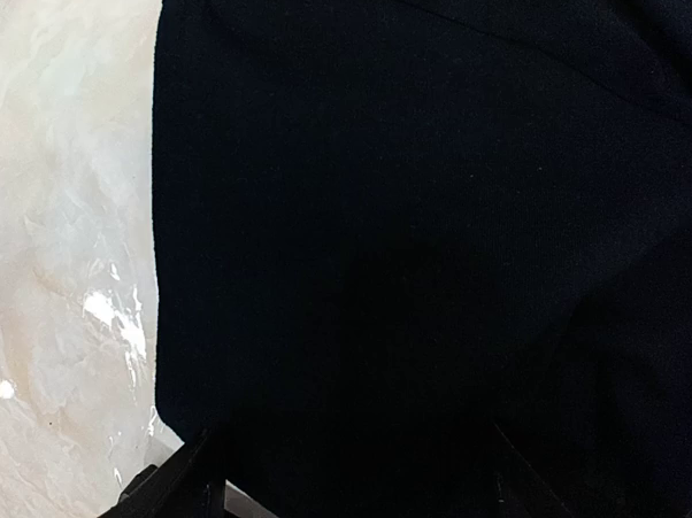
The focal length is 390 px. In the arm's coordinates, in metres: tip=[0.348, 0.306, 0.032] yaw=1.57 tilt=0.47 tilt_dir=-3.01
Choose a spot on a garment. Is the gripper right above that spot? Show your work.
Garment: at (430, 176)
Where the gripper would land: (348, 432)
Error right in the picture ≈ 0.023 m
Error up in the picture ≈ 0.069 m
Picture right, in the arm's axes = (cos(yaw), sin(yaw)) = (cos(1.57), sin(1.57)) = (0.001, 1.000)
Picture up, in the arm's axes = (-sin(yaw), cos(yaw)) = (-1.000, 0.001)
Move = error right * picture right + error up * picture up = 0.023 * (0.001, 1.000) + 0.069 * (-1.000, 0.001) = (-0.069, 0.023) m
Goal = tip + move = (0.348, 0.306) + (-0.069, 0.023) = (0.279, 0.329) m
Length of the move = sqrt((-0.069)^2 + 0.023^2) = 0.073 m
Lined up (within 0.02 m)? 0.073 >= 0.02, so no
